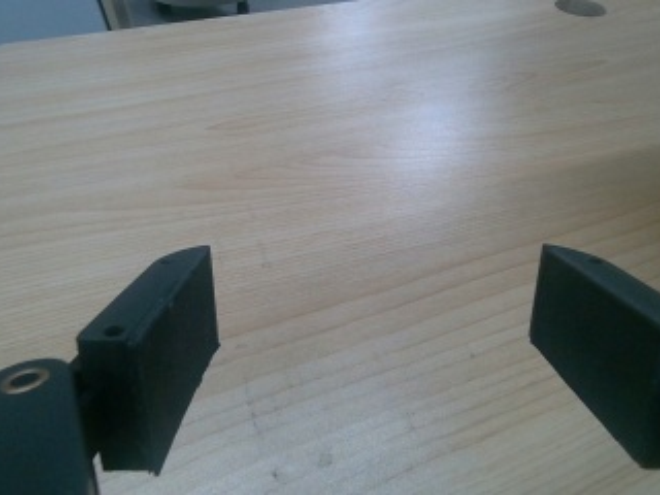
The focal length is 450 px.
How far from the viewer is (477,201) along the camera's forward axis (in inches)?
9.85

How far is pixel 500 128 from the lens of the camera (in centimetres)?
29.8

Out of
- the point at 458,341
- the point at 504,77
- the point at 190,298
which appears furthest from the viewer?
the point at 504,77

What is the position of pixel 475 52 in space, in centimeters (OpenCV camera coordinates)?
(12.2, -16.4, 37.4)

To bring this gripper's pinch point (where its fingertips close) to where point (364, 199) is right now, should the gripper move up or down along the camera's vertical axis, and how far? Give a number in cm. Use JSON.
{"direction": "up", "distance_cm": 3.4}

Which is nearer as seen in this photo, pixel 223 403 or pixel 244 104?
pixel 223 403

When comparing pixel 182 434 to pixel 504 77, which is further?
pixel 504 77

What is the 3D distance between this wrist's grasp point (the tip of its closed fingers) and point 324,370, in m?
0.082

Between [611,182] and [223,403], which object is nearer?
[223,403]

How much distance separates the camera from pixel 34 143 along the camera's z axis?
280mm

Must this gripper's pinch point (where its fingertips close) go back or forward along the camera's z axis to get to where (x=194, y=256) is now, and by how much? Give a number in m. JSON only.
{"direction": "back", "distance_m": 0.022}

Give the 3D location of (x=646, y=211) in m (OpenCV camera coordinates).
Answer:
(0.176, -0.020, 0.247)

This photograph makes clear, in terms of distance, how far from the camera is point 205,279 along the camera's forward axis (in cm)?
9.2

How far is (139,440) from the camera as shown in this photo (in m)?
0.068

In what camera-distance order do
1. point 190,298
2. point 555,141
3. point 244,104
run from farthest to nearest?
point 244,104 → point 555,141 → point 190,298

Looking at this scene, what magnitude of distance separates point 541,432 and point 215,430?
0.121 meters

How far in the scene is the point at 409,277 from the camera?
214mm

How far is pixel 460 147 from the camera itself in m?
0.284

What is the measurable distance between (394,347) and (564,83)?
0.274 meters

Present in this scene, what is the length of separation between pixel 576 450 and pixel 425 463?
56 millimetres

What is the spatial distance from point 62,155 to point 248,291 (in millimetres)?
162

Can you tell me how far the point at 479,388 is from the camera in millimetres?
177

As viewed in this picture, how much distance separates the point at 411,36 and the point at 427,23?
0.034m

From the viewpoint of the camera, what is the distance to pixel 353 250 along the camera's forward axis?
224mm

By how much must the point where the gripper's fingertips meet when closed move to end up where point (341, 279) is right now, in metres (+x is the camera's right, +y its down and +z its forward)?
(-0.005, 0.009, 0.100)

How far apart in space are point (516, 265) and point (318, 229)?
0.100 meters

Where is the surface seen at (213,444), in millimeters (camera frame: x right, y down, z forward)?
(-42, 71, 161)
